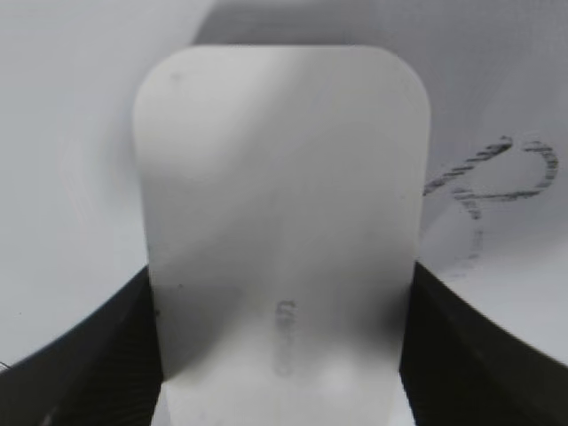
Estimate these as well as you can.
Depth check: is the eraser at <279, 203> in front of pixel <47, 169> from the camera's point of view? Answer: yes
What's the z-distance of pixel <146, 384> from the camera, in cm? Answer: approx. 9.6 centimetres
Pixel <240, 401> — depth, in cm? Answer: approx. 11.3 centimetres
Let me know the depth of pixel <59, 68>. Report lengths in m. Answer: approx. 0.117 metres
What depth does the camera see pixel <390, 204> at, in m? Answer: approx. 0.093 metres
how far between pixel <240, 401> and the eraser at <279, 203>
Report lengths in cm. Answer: approx. 5.6 centimetres
